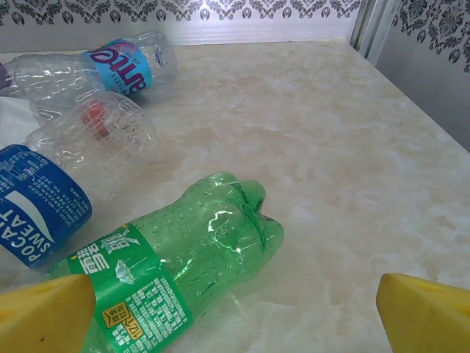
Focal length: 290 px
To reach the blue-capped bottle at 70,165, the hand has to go left.
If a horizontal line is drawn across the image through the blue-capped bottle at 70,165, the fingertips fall below it.
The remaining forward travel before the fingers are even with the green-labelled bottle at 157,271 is 2.1 cm.
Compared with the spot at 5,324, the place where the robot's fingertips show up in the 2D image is higher.
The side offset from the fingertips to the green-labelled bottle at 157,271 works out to 3.2 cm left.
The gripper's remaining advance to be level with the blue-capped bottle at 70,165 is 8.7 cm.
